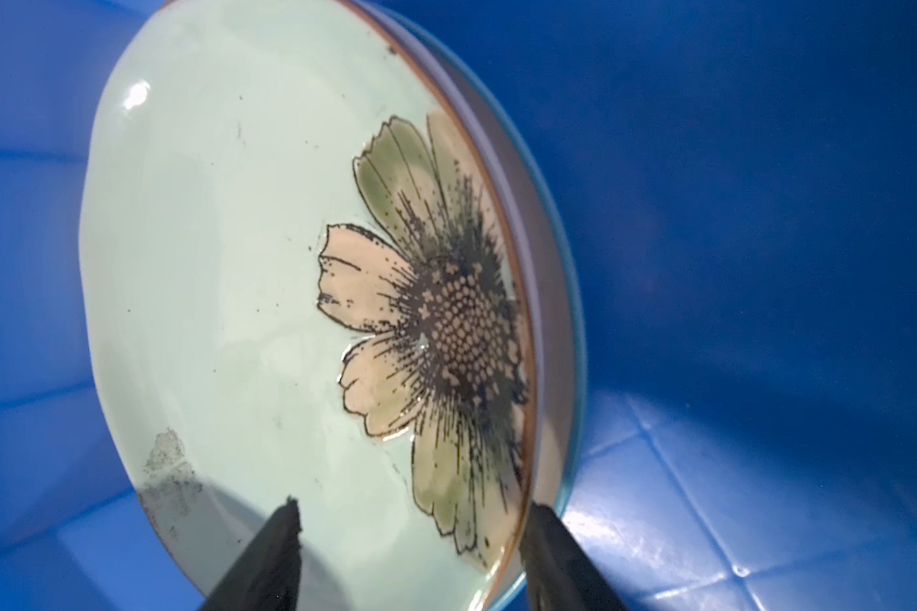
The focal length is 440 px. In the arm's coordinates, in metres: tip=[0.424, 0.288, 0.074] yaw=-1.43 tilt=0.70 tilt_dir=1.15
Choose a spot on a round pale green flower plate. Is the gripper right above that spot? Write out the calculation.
Round pale green flower plate: at (237, 253)
Spot straight below the gripper: (453, 484)
Offset right in the picture ~ -0.090 m
Offset up in the picture ~ 0.051 m
Picture right, in the arm's axes = (cos(yaw), sin(yaw)) = (cos(-1.43), sin(-1.43)) = (0.140, -0.990)
Picture up, in the arm's axes = (-sin(yaw), cos(yaw)) = (0.990, 0.140)
Move = offset right * picture right + offset up * picture up = -0.090 * (0.140, -0.990) + 0.051 * (0.990, 0.140) = (0.038, 0.096) m
New position = tip + move = (0.424, 0.288) + (0.038, 0.096) = (0.462, 0.384) m
Distance to move = sqrt(0.038**2 + 0.096**2) = 0.103 m
Lined up (within 0.02 m)? 0.103 >= 0.02, so no
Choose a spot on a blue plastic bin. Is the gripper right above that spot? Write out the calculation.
Blue plastic bin: at (797, 206)
Spot straight below the gripper: (453, 484)
Offset right in the picture ~ 0.064 m
Offset up in the picture ~ 0.064 m
Picture right, in the arm's axes = (cos(yaw), sin(yaw)) = (cos(-1.43), sin(-1.43)) = (0.140, -0.990)
Picture up, in the arm's axes = (-sin(yaw), cos(yaw)) = (0.990, 0.140)
Move = offset right * picture right + offset up * picture up = 0.064 * (0.140, -0.990) + 0.064 * (0.990, 0.140) = (0.072, -0.054) m
New position = tip + move = (0.424, 0.288) + (0.072, -0.054) = (0.496, 0.234) m
Distance to move = sqrt(0.072**2 + (-0.054)**2) = 0.090 m
Lined up (within 0.02 m)? 0.090 >= 0.02, so no
